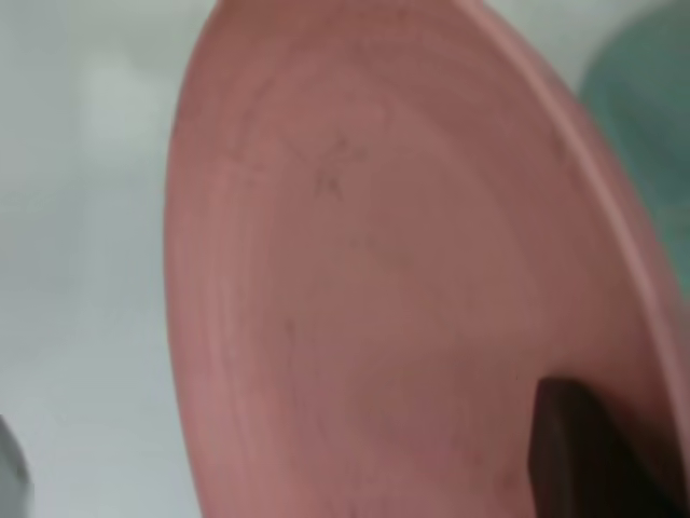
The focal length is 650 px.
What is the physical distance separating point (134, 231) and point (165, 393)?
88 mm

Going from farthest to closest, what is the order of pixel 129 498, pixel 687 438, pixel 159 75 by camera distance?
1. pixel 159 75
2. pixel 129 498
3. pixel 687 438

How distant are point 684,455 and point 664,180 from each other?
0.708 ft

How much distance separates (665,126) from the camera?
281 millimetres

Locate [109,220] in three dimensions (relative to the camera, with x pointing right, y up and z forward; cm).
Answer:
(-12.4, 2.4, 35.5)

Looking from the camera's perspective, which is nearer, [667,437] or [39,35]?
[667,437]

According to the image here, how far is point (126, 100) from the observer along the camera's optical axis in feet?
1.21

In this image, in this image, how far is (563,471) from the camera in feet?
0.32

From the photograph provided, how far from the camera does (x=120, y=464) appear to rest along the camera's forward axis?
1.085ft

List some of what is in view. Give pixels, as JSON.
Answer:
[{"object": "pink plate", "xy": [376, 281]}]

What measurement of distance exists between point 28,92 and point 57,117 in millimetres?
24

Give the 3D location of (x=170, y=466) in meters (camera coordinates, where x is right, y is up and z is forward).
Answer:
(-0.084, -0.101, 0.330)

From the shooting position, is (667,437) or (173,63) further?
(173,63)

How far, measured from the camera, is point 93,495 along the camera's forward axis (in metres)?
0.33

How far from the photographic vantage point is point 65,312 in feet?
1.13

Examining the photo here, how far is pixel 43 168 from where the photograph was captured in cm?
36.2

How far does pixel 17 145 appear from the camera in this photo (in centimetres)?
36.5

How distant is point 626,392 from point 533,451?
0.02 metres
